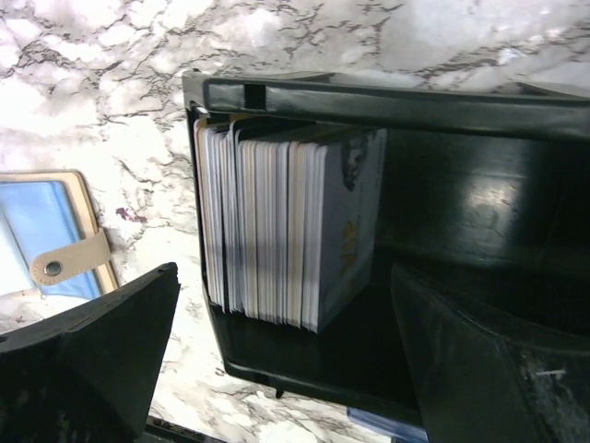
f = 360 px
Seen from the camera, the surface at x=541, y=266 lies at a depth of 6.7 inches.
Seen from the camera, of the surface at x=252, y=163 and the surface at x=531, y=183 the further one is the surface at x=531, y=183.
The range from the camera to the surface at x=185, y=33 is 7.2 inches.
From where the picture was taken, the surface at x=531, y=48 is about 5.6 inches away.
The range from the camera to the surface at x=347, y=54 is 6.5 inches.
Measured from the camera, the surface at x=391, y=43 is 6.2 inches away.
